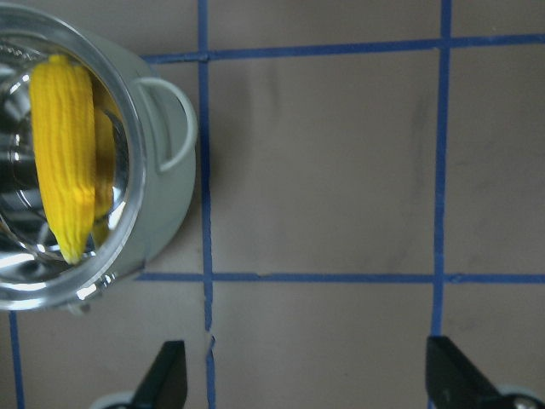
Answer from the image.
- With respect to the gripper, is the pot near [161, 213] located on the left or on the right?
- left
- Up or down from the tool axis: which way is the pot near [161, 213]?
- up
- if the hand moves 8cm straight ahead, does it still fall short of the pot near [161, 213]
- yes
